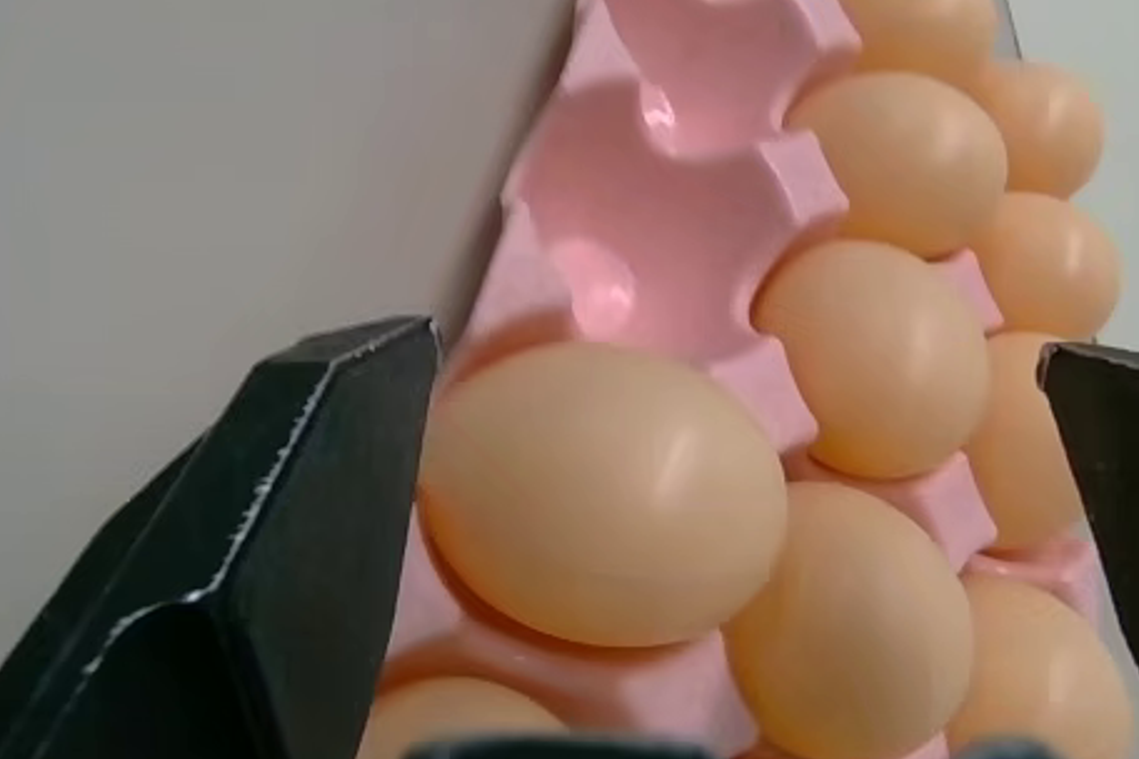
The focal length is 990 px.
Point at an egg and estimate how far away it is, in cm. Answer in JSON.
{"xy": [600, 493], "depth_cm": 11.8}
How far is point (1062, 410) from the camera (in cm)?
10.0
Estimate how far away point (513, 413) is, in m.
0.122
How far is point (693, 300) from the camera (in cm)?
16.9
